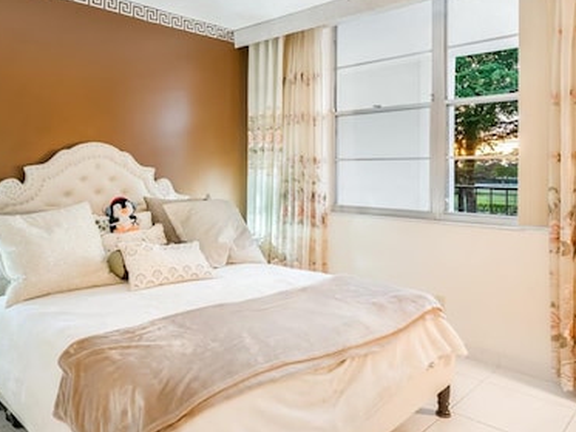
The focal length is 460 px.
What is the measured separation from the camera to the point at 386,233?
3562mm

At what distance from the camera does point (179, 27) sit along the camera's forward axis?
3.81m

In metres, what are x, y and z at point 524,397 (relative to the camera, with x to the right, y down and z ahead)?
(1.32, 1.01, 2.72)

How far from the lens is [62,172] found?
3.08m

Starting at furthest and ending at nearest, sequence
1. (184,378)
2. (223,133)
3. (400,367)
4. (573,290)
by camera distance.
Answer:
(223,133), (573,290), (400,367), (184,378)

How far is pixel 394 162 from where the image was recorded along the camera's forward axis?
3.70 metres

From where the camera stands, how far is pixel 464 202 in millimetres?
3361

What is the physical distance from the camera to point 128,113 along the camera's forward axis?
139 inches

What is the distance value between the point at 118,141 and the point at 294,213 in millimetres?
1563

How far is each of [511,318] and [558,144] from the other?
1115 millimetres

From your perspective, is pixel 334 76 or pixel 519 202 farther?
pixel 334 76

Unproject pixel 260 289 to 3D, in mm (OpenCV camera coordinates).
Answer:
(-152, 386, 2505)

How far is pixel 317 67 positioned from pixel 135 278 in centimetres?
231

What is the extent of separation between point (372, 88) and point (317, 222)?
3.96ft

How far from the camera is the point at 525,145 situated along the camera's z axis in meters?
2.91

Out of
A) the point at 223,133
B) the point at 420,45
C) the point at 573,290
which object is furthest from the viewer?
the point at 223,133

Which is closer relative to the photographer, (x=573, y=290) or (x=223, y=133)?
(x=573, y=290)

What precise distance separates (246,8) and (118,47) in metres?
1.05

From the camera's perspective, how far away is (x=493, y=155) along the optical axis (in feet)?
10.5

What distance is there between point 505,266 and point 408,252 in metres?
0.67

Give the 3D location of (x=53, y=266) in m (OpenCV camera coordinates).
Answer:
(-1.20, 0.25, 2.36)

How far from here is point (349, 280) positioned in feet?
8.57

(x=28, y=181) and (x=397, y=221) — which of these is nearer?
(x=28, y=181)
